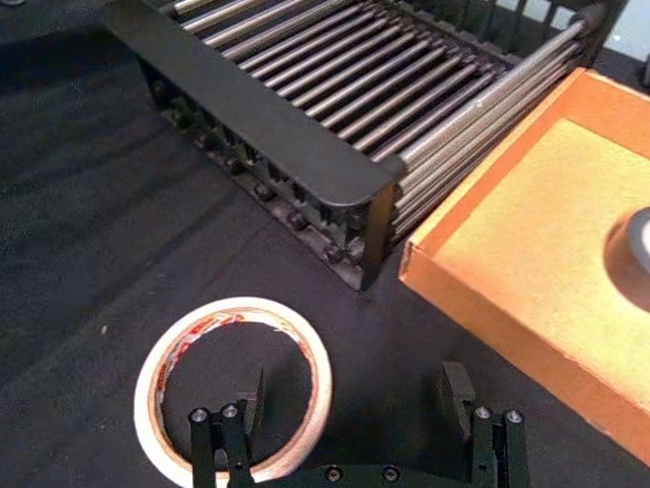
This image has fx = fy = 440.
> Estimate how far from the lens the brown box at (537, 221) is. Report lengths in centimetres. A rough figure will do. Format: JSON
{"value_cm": 27}
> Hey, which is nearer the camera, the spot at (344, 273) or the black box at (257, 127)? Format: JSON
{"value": "black box at (257, 127)"}
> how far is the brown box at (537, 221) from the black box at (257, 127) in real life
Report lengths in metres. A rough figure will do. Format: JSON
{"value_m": 0.18}
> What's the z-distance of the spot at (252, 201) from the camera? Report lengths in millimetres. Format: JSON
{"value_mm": 289}
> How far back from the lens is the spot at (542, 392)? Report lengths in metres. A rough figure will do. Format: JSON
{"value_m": 0.21}
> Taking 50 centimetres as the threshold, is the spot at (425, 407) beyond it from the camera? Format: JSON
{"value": false}
